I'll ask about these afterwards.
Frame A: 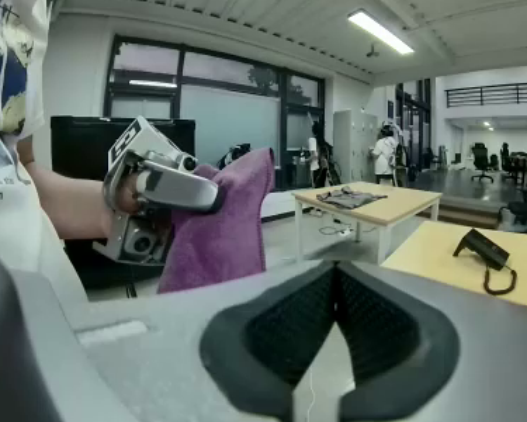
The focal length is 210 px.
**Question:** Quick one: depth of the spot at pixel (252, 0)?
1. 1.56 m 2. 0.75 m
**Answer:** 1

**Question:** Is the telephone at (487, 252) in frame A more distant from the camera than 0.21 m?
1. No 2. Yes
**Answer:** 2

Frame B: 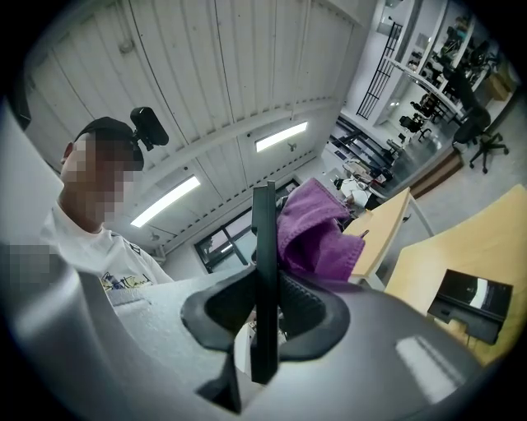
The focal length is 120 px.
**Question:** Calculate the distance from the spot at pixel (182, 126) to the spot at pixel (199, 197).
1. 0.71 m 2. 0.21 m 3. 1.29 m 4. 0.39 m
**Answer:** 3

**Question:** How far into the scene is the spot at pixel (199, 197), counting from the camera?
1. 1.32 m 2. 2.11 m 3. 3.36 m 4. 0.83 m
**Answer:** 2

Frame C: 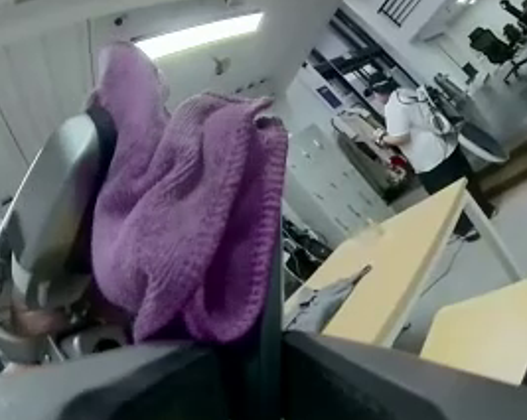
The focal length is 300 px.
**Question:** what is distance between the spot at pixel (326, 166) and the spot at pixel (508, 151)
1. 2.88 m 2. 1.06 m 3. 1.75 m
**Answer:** 3

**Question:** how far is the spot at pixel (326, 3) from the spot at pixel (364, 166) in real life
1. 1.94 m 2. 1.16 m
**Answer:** 1

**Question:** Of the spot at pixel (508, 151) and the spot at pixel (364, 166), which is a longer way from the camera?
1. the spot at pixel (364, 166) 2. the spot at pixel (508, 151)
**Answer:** 1

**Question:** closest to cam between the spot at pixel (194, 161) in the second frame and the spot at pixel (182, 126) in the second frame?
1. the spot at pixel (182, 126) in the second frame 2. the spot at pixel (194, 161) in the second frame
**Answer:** 1

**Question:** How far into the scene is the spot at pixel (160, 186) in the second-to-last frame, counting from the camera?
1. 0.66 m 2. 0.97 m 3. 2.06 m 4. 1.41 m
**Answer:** 4

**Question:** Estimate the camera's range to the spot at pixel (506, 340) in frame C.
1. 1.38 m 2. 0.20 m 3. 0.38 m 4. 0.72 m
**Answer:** 3

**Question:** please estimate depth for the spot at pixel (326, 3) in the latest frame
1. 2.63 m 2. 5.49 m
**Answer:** 1

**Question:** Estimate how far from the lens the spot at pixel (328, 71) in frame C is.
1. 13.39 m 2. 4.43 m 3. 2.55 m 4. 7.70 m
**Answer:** 2

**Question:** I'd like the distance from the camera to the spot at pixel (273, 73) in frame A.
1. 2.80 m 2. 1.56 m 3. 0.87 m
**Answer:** 1

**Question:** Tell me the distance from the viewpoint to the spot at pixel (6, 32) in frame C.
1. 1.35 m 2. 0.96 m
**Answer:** 2

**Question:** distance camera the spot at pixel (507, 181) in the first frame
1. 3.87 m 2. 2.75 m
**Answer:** 2

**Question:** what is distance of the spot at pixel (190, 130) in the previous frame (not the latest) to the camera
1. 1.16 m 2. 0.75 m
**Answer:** 1

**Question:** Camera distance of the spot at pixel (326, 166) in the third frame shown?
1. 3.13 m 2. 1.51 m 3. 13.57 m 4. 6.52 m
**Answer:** 1

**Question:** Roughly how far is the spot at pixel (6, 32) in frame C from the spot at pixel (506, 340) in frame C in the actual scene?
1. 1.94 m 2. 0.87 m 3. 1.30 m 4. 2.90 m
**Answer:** 1

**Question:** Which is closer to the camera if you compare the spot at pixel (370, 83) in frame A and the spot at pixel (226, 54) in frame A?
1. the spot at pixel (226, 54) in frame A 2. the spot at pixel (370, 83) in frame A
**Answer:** 1

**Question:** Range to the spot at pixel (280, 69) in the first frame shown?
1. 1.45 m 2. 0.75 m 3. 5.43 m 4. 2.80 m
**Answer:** 4

